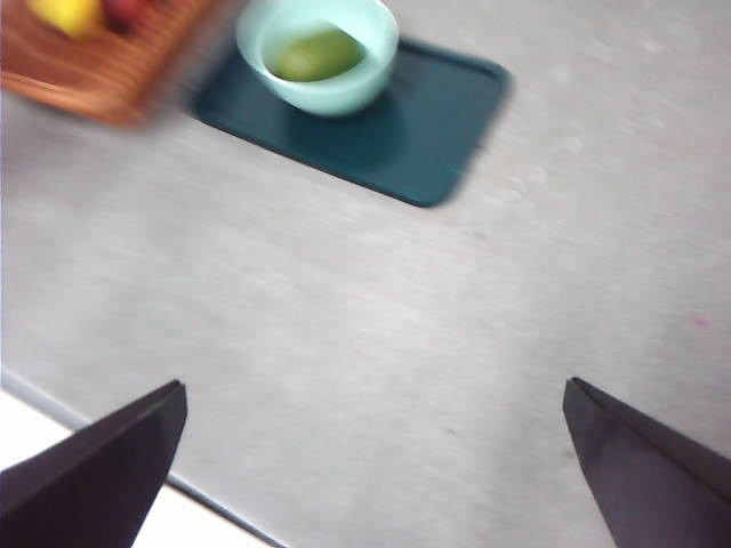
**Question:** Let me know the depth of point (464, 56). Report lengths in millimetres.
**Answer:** approximately 480mm

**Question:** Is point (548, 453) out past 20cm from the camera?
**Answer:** yes

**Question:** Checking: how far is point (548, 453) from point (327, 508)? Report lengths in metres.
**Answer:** approximately 0.144m

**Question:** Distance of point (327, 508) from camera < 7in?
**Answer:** no

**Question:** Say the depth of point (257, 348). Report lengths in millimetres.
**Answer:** approximately 378mm

